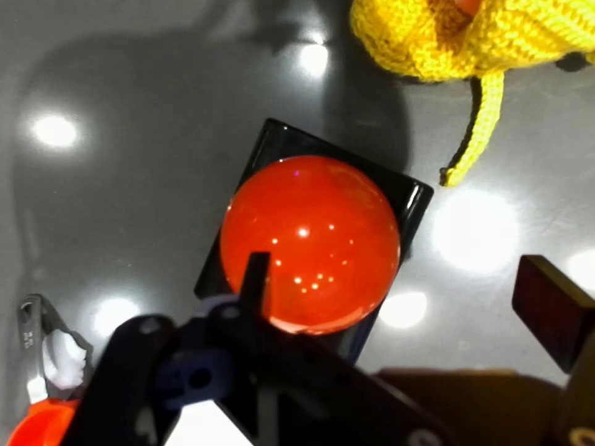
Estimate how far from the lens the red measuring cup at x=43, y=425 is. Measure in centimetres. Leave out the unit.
31.3
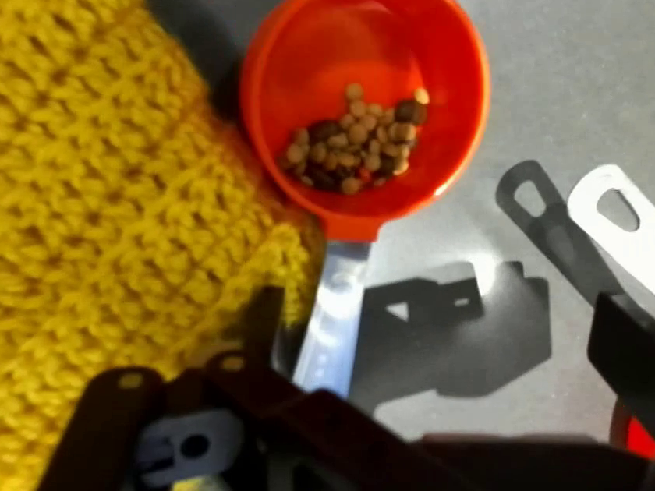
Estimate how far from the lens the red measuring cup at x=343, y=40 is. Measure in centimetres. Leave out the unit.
16.6
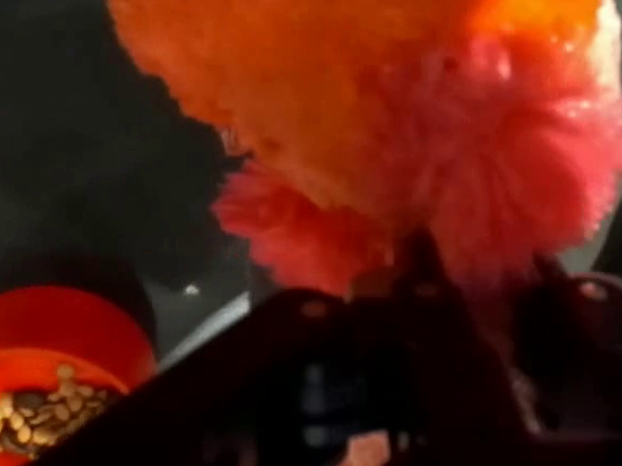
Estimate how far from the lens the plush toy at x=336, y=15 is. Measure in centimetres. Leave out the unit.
12.4
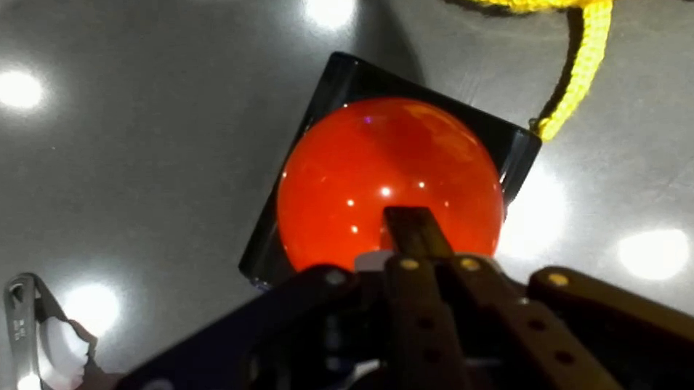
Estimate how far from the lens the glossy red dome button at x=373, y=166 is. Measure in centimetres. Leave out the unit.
18.9
